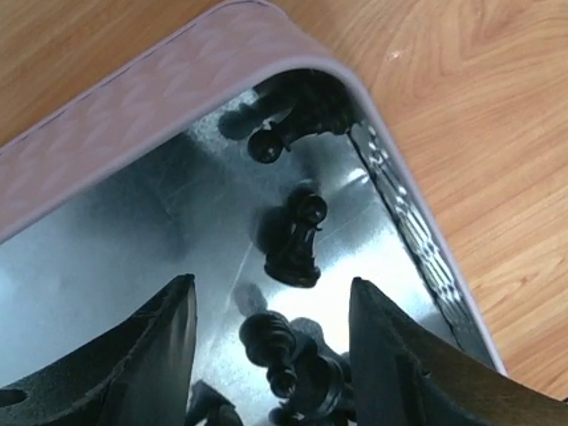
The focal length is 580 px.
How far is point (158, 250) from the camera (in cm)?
15.6
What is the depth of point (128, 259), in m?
0.16
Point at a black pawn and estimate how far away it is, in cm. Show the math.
Position in the image: (292, 267)
Endpoints: (285, 282), (323, 200)
Size in pixels = √((323 − 285)² + (282 − 200)²) = 90 px
Real size ≈ 2.4 cm
Depth = focal length × real size ÷ size in pixels = 580 × 2.4 ÷ 90 = 15.5 cm
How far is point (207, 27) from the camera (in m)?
0.12
